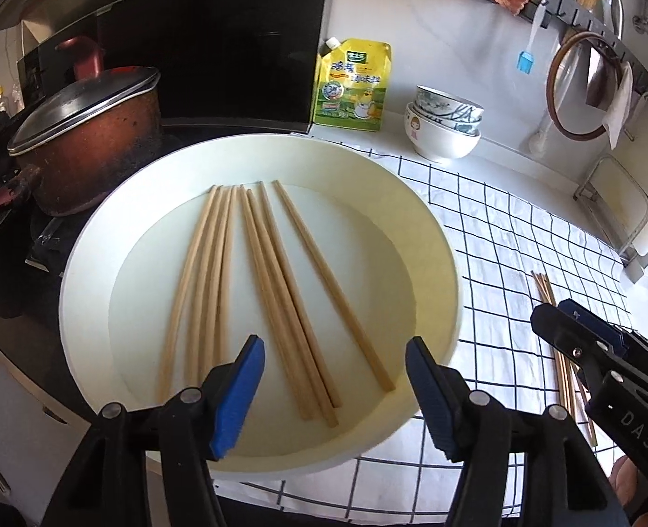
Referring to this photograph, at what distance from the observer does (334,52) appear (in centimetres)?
39.7

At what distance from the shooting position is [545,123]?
1.333 ft

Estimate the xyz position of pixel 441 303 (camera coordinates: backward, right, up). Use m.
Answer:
(-0.184, 0.081, -0.027)

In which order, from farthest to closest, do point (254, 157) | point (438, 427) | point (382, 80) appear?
point (382, 80) → point (254, 157) → point (438, 427)

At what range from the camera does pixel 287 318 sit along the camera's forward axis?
0.665 ft

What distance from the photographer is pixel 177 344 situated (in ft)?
0.58

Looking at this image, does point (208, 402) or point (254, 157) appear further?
point (254, 157)

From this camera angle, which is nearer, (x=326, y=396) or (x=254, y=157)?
(x=326, y=396)

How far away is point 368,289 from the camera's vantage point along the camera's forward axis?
22.8cm

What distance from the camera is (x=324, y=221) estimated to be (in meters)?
0.27

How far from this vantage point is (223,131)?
0.44 metres

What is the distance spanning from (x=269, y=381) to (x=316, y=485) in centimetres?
8.0

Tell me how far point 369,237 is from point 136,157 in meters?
0.24

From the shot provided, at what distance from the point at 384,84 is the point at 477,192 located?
0.25 m

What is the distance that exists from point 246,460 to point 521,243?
1.348ft

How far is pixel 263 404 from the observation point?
16.2cm

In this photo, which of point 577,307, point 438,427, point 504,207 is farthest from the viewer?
point 504,207

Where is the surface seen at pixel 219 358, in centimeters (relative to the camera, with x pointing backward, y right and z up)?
(-17.4, -7.0, -6.3)

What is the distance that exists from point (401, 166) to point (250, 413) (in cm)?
36.5

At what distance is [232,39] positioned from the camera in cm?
33.4

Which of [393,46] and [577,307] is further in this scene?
[393,46]

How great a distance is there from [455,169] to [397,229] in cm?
28.0

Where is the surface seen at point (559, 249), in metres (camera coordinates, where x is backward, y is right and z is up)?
(-0.346, 0.378, 0.024)
